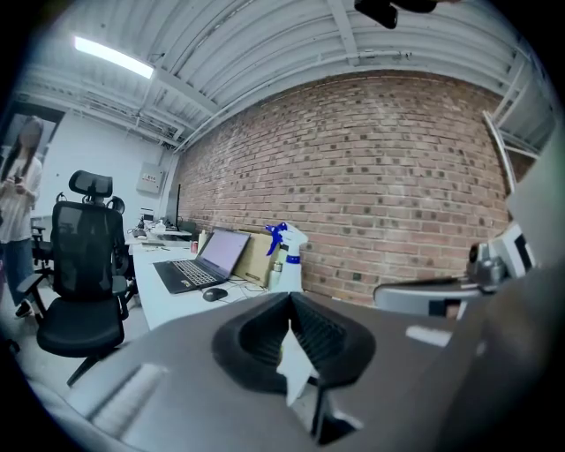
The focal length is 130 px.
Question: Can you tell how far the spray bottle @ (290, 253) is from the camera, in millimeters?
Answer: 275

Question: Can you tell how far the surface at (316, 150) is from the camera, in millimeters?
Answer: 802

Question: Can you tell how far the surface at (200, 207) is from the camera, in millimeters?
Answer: 1483

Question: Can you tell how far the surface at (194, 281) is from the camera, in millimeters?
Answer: 479

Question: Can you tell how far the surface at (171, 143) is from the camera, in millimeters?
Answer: 2108

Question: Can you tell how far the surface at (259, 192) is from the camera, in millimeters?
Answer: 998

